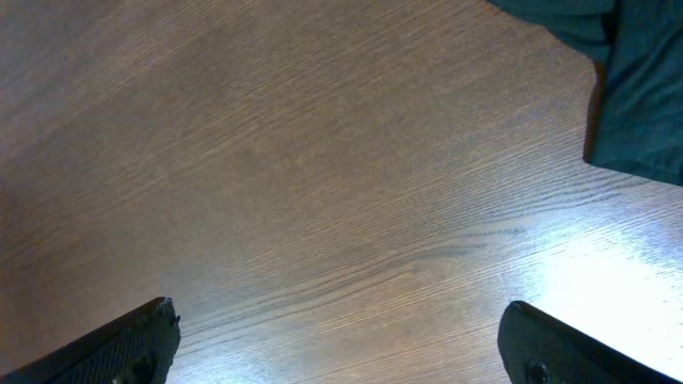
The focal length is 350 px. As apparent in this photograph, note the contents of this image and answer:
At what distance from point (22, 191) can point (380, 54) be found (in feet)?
1.334

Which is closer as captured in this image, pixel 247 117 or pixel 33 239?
pixel 247 117

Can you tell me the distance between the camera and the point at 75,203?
0.366 m

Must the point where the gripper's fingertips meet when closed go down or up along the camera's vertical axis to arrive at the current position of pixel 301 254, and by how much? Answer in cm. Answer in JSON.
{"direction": "down", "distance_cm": 2.6}

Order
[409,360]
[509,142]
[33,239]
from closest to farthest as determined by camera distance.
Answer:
[509,142] < [409,360] < [33,239]

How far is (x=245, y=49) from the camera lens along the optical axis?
306mm

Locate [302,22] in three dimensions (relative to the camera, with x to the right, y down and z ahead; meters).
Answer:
(-0.030, -0.143, 0.293)

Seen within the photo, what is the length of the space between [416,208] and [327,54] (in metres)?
0.154

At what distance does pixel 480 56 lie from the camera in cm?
27.5

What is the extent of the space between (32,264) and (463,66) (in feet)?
1.637

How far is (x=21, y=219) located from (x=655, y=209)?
2.022ft

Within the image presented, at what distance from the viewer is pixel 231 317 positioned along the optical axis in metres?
0.357

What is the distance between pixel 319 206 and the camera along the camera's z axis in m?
0.320

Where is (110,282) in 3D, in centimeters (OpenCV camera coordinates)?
(-25.0, 10.0, 37.7)

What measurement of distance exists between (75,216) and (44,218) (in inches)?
1.61

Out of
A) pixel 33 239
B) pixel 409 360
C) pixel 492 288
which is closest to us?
pixel 492 288

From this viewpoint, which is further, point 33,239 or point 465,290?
point 33,239

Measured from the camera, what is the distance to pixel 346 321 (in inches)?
13.23

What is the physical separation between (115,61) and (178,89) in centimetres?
7.0

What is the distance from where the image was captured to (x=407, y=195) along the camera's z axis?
0.304m

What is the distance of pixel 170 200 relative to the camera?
1.134ft

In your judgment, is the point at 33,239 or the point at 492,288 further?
the point at 33,239

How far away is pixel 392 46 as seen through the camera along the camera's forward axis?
0.934 feet

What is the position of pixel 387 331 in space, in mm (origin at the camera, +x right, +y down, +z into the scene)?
(47, 134, 331)

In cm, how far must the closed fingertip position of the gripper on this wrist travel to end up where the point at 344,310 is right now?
25.3

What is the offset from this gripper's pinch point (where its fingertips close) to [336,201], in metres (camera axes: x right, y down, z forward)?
(-0.001, -0.025, 0.221)

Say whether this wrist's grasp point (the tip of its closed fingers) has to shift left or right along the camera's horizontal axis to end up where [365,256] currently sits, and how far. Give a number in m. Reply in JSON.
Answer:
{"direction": "right", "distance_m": 0.025}
